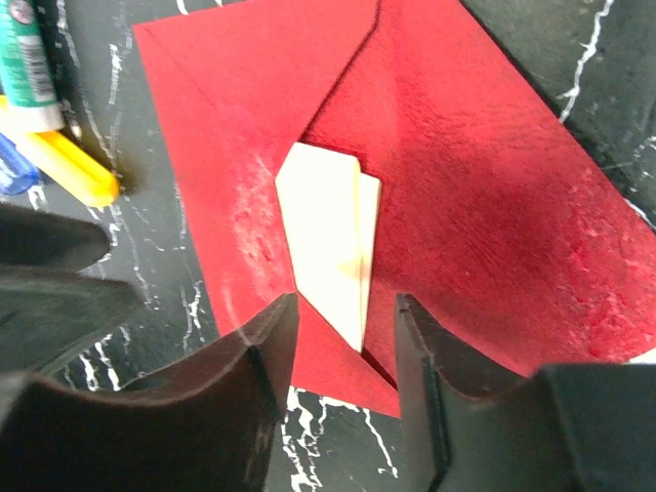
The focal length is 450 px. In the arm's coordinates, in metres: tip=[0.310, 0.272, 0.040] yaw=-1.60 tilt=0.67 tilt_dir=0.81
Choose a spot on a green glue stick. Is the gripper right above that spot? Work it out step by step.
Green glue stick: at (13, 33)
Where the gripper would land: (370, 279)
Gap right in the image ≈ -0.166 m
Gap up in the image ≈ 0.083 m
Image right, in the arm's axes = (cos(yaw), sin(yaw)) = (cos(-1.60), sin(-1.60)) = (-0.029, -1.000)
Image up, in the arm's axes = (-sin(yaw), cos(yaw)) = (1.000, -0.029)
Move = gap right · image right + gap up · image up = -0.166 · (-0.029, -1.000) + 0.083 · (1.000, -0.029) = (0.088, 0.164) m
Goal = tip + move = (0.310, 0.272) + (0.088, 0.164) = (0.398, 0.436) m
Distance to move = √(0.088² + 0.164²) = 0.186 m
Lined up (within 0.02 m)? 0.186 ≥ 0.02, so no
